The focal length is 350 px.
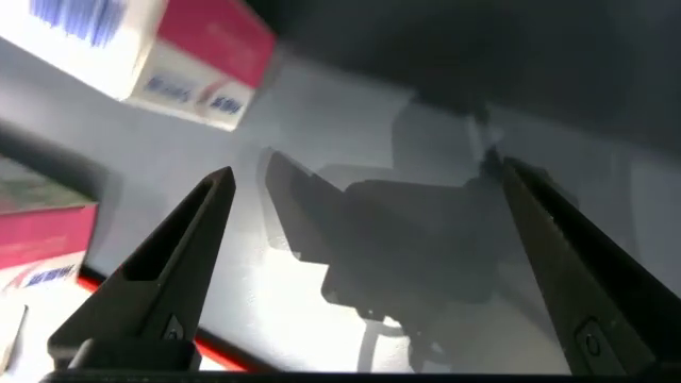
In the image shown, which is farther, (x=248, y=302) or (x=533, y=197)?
(x=248, y=302)

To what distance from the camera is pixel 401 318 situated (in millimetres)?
154

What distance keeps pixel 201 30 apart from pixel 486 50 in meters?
0.100

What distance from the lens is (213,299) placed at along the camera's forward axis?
6.90 inches

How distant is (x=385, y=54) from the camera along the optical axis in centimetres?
13.7

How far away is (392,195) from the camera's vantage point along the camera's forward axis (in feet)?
0.481

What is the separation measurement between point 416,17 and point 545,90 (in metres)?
0.054

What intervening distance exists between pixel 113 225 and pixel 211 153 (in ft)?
0.220

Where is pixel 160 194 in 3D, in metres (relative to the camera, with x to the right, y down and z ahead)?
(-0.085, 0.002, 0.168)

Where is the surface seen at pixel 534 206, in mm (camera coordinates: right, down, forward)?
(57, 5, 101)

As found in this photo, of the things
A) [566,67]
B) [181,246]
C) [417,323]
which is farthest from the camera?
[417,323]

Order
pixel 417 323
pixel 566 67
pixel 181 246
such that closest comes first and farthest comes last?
pixel 181 246 → pixel 566 67 → pixel 417 323

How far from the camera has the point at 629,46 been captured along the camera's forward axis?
11.7 cm

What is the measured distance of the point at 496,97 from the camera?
131 millimetres

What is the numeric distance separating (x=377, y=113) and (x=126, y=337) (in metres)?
0.112

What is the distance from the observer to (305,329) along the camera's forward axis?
0.544 ft

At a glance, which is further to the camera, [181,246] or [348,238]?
[348,238]

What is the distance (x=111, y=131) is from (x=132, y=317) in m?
0.132

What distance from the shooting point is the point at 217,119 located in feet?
0.472

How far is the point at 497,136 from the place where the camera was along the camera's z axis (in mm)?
134

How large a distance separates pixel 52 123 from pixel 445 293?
0.682ft

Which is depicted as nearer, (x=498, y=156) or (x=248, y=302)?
(x=498, y=156)

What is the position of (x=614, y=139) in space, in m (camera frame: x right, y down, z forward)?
(0.099, -0.018, 0.124)
